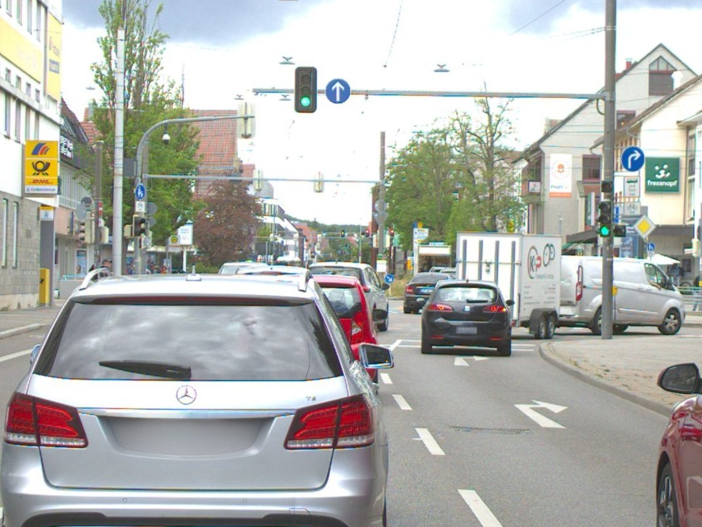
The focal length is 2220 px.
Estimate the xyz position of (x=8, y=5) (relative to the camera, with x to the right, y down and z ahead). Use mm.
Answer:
(-9231, -6917, 59748)

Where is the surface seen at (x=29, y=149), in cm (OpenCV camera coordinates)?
(-942, -331, 6478)

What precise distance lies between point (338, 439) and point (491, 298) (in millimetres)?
32542

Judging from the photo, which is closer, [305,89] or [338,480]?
[338,480]

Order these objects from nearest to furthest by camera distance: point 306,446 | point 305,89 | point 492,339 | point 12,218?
point 306,446 < point 492,339 < point 305,89 < point 12,218

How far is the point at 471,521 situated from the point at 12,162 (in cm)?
4913

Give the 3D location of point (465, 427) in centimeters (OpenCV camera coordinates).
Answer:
(112, 159, 2169)

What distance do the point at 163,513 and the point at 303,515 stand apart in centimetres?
59

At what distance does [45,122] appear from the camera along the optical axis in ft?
227

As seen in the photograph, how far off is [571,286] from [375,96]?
7212 millimetres

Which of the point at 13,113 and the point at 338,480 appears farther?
the point at 13,113

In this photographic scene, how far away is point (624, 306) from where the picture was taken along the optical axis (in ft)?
166

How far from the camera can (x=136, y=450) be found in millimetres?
9331

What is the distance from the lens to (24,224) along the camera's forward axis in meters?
64.8

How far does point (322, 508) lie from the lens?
372 inches

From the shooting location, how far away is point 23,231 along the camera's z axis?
64749mm

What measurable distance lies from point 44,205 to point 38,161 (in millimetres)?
1877

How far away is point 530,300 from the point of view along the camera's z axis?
5156cm

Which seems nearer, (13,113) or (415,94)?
(415,94)

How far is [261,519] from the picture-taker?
936 centimetres

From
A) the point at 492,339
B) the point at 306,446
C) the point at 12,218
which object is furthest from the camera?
the point at 12,218

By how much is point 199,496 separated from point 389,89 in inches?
1635

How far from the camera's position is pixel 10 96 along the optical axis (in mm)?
60584
